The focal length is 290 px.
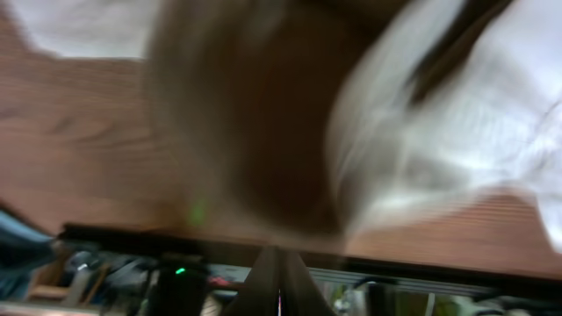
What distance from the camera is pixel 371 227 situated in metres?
0.285

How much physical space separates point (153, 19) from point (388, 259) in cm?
35.1

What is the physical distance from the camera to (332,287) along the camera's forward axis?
0.383m

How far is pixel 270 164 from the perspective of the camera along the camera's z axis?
0.211m

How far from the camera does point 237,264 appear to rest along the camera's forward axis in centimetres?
34.0

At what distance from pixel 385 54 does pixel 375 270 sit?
30.3 centimetres

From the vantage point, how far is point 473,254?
0.320 metres

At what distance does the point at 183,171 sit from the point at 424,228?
0.758 feet

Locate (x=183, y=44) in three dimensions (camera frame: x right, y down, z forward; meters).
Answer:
(-0.048, -0.055, 0.136)

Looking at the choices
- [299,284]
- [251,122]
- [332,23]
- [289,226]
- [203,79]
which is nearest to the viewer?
[299,284]

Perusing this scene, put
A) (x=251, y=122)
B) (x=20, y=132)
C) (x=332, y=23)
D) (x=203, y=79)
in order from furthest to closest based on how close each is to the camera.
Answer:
(x=20, y=132) → (x=251, y=122) → (x=203, y=79) → (x=332, y=23)

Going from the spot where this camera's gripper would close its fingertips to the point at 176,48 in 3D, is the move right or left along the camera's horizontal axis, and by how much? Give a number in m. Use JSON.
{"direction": "left", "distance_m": 0.050}

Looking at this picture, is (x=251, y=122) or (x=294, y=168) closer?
(x=251, y=122)

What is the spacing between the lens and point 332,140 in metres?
0.185

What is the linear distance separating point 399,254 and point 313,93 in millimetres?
266

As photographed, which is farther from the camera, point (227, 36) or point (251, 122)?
point (251, 122)

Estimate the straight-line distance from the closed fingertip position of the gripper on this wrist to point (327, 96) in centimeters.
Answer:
9.5

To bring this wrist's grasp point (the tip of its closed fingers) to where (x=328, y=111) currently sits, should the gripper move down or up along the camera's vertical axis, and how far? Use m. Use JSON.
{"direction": "up", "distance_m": 0.061}

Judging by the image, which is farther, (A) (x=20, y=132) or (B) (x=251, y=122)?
(A) (x=20, y=132)

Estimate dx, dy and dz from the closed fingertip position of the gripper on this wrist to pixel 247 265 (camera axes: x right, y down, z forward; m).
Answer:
(-0.041, 0.094, 0.247)

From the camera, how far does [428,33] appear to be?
12.4 centimetres

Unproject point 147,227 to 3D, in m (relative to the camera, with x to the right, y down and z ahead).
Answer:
(-0.158, 0.080, 0.332)

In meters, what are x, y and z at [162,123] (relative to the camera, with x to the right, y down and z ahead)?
(-0.077, -0.023, 0.183)

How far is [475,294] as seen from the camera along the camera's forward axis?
0.370 m

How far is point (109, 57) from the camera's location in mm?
145

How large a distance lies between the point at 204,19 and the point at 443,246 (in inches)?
12.66

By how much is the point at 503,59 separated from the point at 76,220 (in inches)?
16.43
